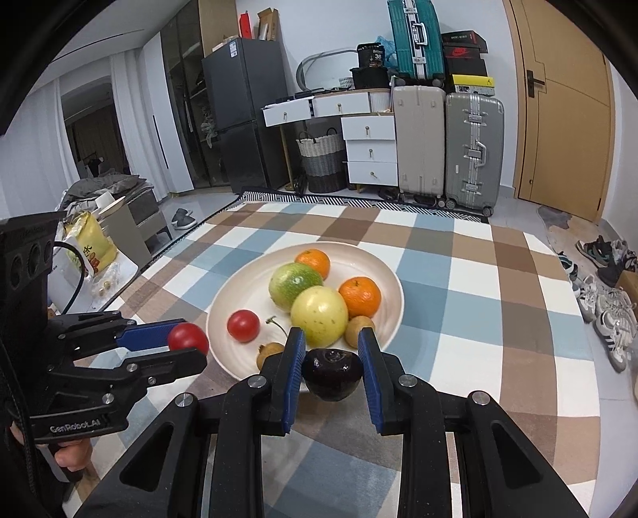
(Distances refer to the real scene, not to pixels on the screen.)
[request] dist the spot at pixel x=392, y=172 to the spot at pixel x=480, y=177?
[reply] around 57.6 cm
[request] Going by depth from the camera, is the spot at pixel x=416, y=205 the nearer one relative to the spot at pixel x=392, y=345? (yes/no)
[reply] no
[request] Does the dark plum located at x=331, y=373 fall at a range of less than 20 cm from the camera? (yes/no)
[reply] yes
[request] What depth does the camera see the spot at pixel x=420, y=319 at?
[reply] around 22.7 cm
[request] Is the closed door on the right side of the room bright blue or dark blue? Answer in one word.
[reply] Tan
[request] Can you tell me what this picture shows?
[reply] Two black grippers with blue tips are at work over a checked tablecloth, each near or holding a small item, with a plate of fruit on the table and suitcases and a door in the room behind.
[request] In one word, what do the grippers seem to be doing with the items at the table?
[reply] Grasping
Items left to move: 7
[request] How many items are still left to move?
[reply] There are 7 items left to move.
